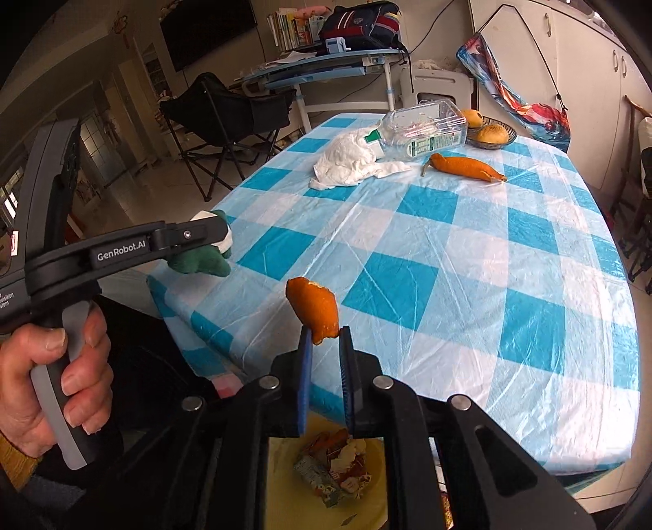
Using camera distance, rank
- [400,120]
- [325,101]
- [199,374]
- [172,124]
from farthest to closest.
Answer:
[172,124], [325,101], [199,374], [400,120]

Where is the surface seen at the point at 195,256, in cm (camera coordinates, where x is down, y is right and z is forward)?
(-1.2, -8.7, 15.0)

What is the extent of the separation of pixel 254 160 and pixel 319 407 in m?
1.622

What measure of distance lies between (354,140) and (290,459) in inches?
21.20

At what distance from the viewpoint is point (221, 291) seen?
7.79 inches

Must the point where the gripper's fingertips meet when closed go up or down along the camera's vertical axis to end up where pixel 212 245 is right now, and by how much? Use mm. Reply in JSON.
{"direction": "up", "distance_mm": 56}

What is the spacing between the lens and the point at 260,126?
37.02 inches

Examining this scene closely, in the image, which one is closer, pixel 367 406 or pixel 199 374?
pixel 367 406

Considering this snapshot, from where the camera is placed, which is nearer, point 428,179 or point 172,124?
point 428,179

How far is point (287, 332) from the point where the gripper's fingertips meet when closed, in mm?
42

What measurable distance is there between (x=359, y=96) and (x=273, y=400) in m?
1.630

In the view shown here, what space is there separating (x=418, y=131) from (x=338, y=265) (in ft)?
0.640

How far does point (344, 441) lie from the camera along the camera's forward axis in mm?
421

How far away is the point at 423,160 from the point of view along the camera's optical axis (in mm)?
286

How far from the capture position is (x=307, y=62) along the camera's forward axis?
32.81 inches

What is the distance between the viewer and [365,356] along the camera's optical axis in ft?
0.310

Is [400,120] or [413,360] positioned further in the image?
[400,120]

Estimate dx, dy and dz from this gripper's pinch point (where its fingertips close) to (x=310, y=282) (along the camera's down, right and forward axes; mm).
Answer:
(-32, -9, 5)

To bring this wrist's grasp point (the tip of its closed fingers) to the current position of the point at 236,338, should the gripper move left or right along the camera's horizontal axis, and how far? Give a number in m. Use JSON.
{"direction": "left", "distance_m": 0.064}

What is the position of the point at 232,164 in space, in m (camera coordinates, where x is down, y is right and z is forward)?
(-0.761, -0.656, 1.546)

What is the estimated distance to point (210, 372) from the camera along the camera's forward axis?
0.309 meters

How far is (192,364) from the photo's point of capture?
298 mm

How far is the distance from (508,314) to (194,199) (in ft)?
5.474

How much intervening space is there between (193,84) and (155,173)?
2342mm

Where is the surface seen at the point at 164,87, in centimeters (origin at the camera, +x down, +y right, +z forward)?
(-223.1, -194.2, 189.8)

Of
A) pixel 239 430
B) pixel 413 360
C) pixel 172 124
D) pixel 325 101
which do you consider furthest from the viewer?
pixel 172 124

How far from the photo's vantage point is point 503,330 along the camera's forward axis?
0.420ft
